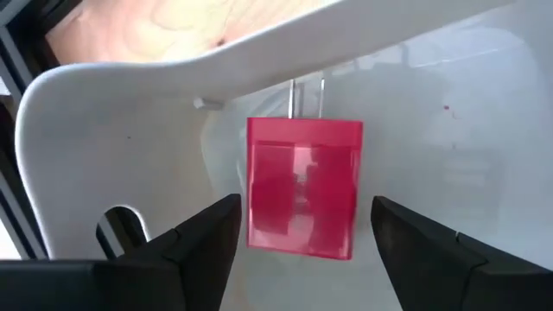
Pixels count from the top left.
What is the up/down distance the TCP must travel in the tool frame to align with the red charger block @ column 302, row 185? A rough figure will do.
Up: 9 mm.
